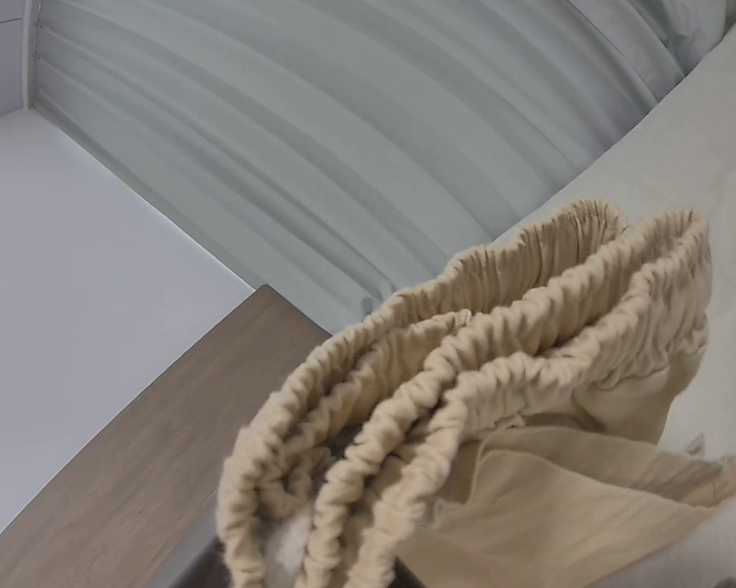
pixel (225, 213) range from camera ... 120.0 cm
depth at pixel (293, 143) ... 100.6 cm
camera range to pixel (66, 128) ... 116.7 cm
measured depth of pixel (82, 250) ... 96.6 cm
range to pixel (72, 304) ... 83.5 cm
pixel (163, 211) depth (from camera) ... 125.7 cm
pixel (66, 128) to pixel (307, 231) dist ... 158.4 cm
